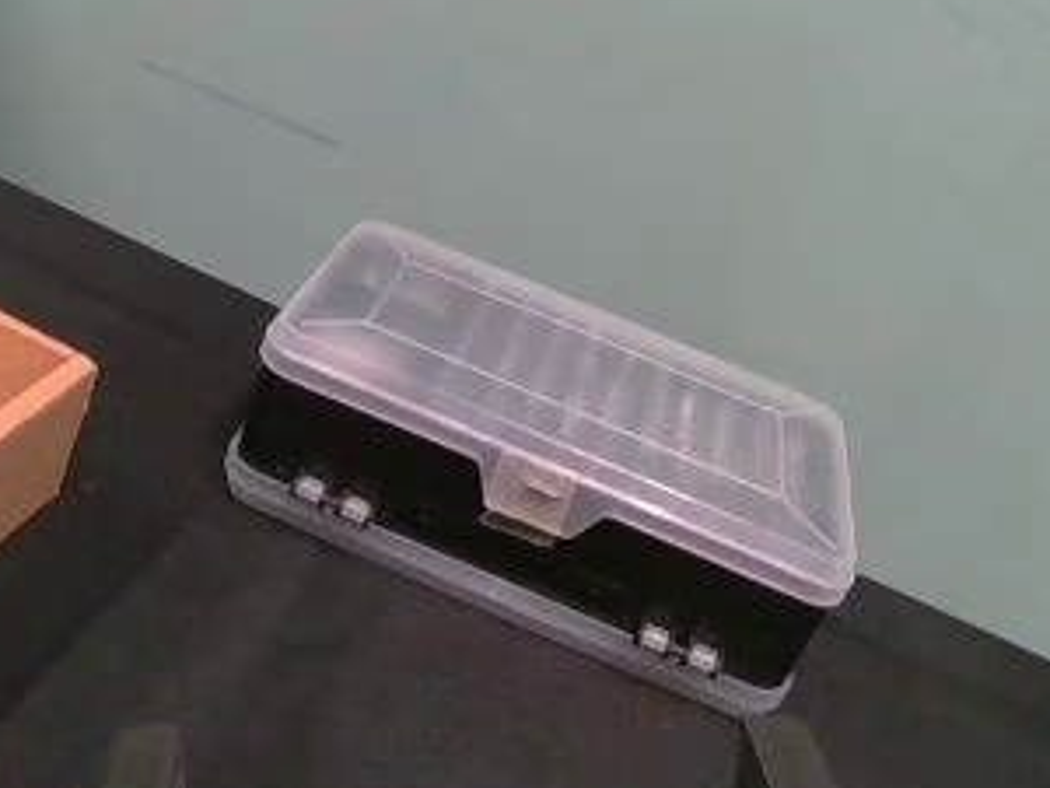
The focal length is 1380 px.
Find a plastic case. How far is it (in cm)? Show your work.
Pixel: (565, 471)
Edges: (263, 343), (847, 588)
Apparent size = sqrt((847 - 263)**2 + (588 - 343)**2) = 633 px
Physical size ~ 15.2 cm
Distance = focal length * physical size / apparent size = 1380 * 15.2 / 633 = 33.1 cm
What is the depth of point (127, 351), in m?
0.41
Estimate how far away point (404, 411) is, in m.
0.34
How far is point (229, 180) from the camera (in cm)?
76.0
